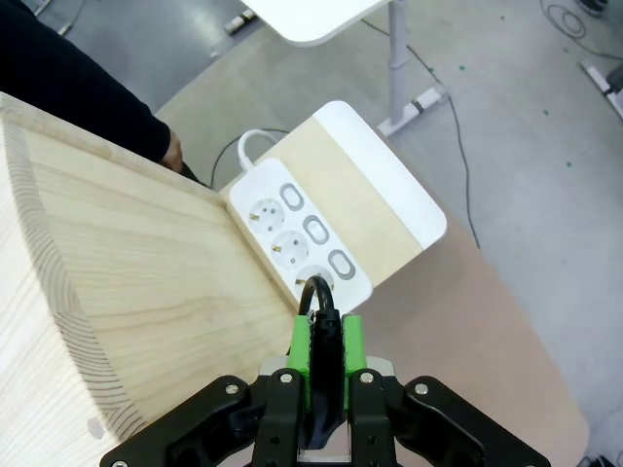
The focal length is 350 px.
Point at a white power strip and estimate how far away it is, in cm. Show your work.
Position in the image: (288, 228)
Edge pixels: (271, 262), (326, 221)
Size in the image = sqrt((326 - 271)**2 + (262 - 221)**2) = 69 px
Real size ~ 6.8 cm
Depth = focal length * real size / size in the image = 350 * 6.8 / 69 = 34.5 cm
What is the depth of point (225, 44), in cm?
162.7
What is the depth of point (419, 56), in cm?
136.3
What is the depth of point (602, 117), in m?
1.128
